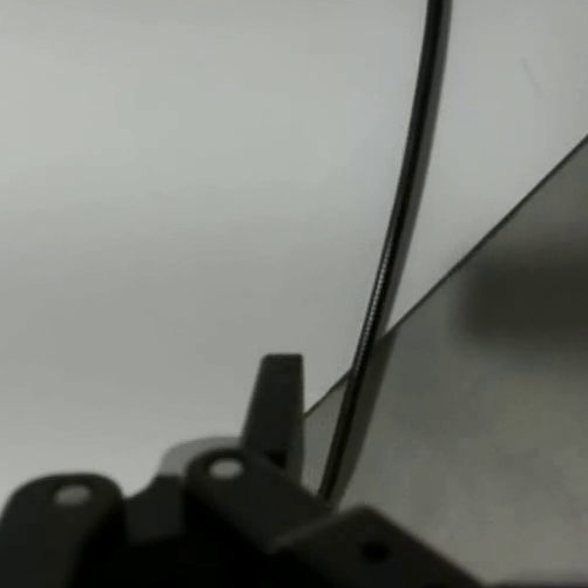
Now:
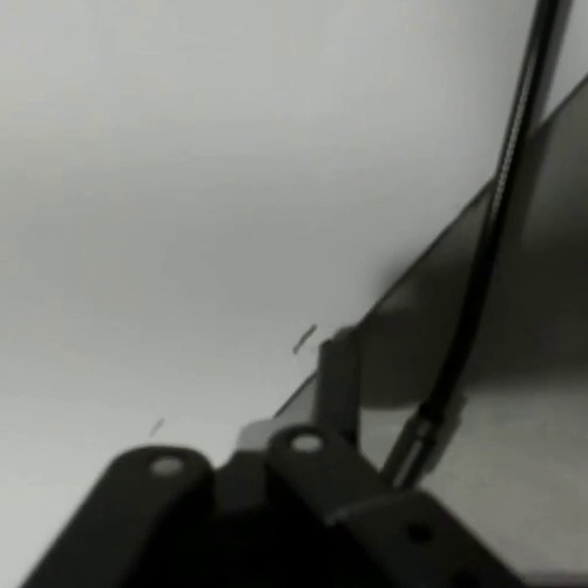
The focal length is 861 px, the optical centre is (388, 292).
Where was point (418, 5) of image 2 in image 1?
[314, 241]
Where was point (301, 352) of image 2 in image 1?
hidden
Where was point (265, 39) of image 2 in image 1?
[204, 257]
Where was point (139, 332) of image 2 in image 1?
[86, 465]
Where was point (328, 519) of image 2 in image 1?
on the gripper
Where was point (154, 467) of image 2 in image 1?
on the gripper
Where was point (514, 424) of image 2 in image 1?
hidden
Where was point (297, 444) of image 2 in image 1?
on the gripper
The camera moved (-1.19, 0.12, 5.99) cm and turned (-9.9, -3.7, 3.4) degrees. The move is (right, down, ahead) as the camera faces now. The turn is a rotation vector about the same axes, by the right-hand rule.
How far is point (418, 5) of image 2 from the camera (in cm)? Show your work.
Same point in image 1: (314, 241)
Lens distortion: small
With the camera's turn undone = (314, 241) rotated by (9.9, 3.7, -3.4) degrees = (361, 92)
Parallax in y = 92 - 5 = 87 px
Pixels from centre = 92 - 292 = -200 px
Depth = (focal length * move down - pixels from centre * move ahead) / parallax = (861 * 0.12 - (-200) * 5.99) / 87 = (103.32 - (-1198)) / 87 = 1301.32 / 87 = 15.0 cm
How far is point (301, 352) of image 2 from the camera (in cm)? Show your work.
Same point in image 1: hidden, so can't triangulate
Estimated depth ~ 17.9 cm
